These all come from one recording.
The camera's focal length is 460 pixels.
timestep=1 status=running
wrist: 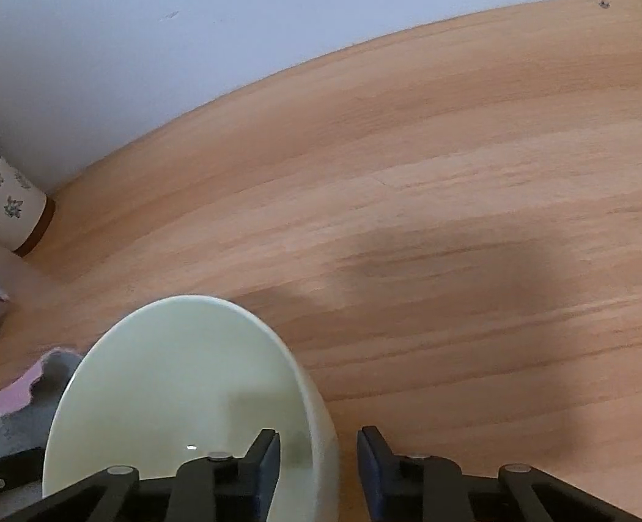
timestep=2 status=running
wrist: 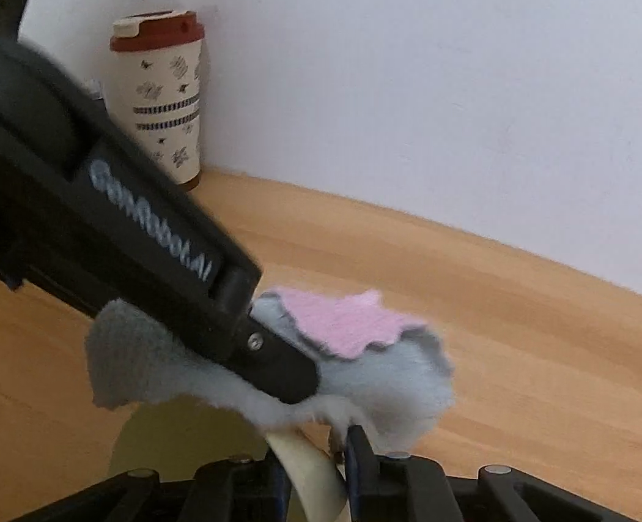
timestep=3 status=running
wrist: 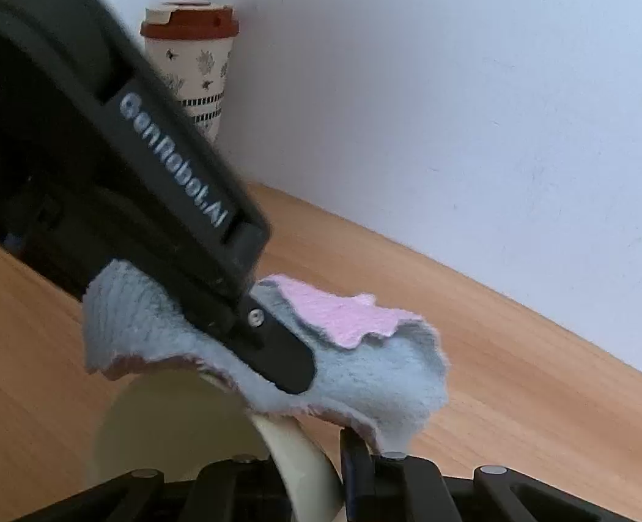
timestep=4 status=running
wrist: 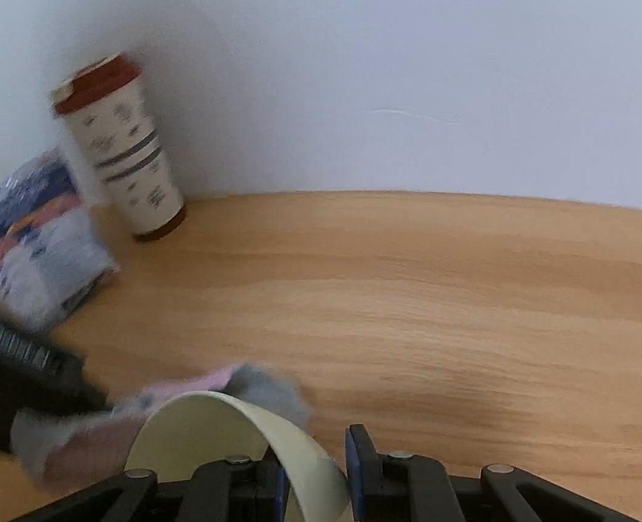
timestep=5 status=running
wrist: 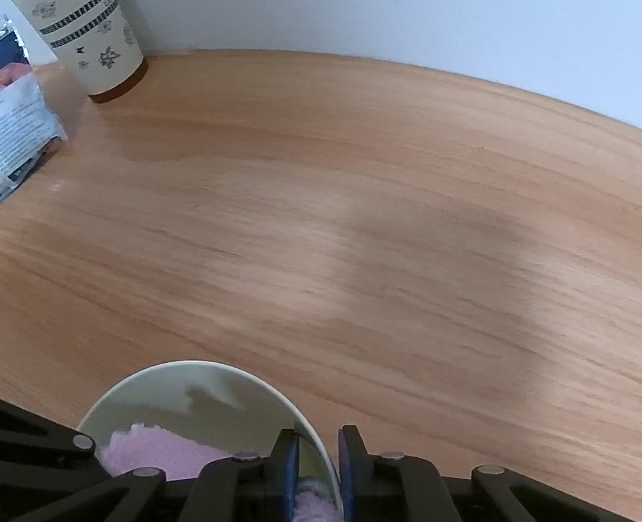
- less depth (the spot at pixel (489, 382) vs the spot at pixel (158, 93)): The spot at pixel (489, 382)
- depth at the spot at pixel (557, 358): 0.193 m
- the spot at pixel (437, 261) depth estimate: 0.230 m
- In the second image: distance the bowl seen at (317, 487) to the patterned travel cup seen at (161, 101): 0.399 m
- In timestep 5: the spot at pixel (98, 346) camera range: 0.247 m
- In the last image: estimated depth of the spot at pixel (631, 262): 0.208 m
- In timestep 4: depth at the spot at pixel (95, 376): 0.344 m
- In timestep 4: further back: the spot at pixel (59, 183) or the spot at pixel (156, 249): The spot at pixel (156, 249)
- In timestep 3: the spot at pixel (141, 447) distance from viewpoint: 0.152 m
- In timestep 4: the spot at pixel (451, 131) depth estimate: 0.361 m
